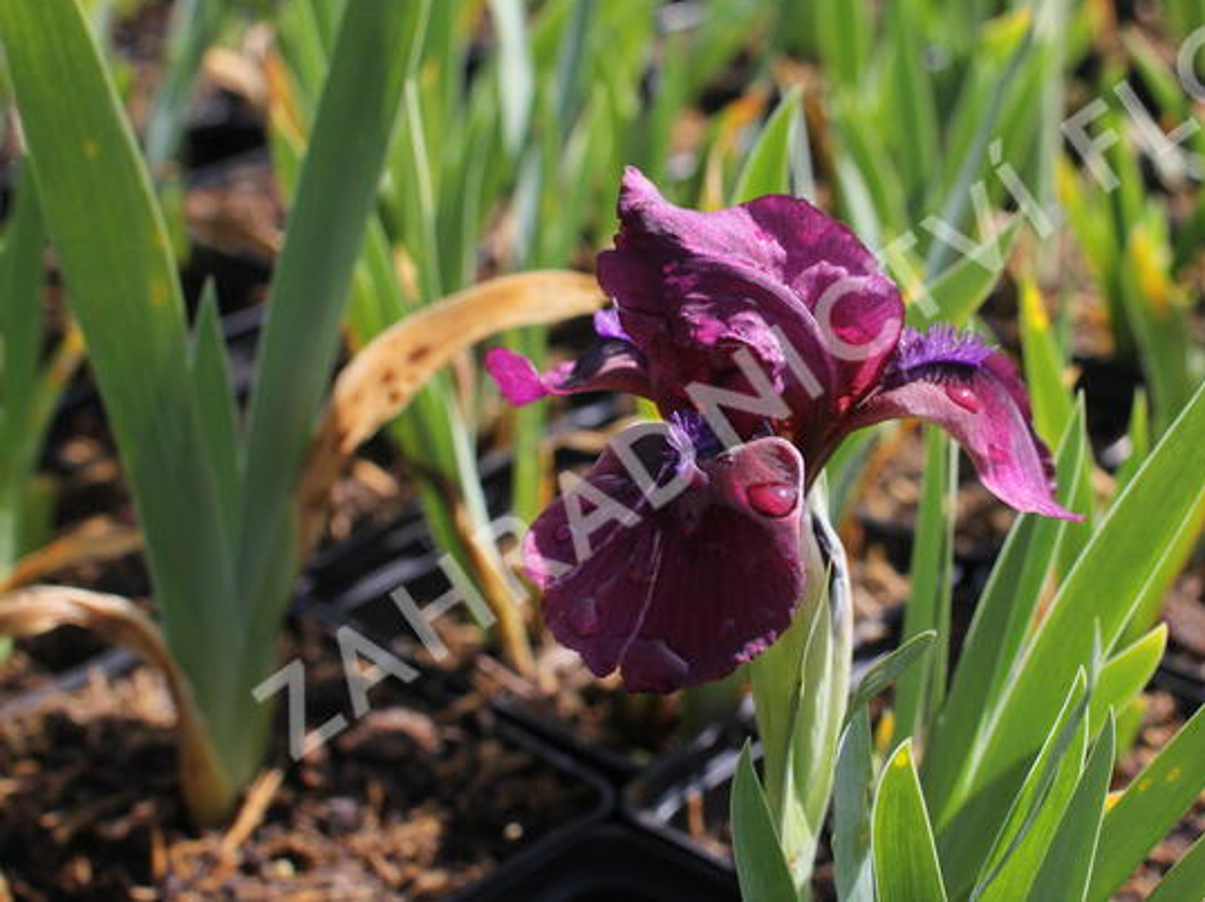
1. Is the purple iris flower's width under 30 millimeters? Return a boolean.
False
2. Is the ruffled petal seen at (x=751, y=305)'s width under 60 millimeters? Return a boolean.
True
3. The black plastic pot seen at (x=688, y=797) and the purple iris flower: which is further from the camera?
The black plastic pot
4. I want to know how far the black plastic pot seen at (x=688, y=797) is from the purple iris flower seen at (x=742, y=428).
146 millimeters
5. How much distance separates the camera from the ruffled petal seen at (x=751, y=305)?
337 millimeters
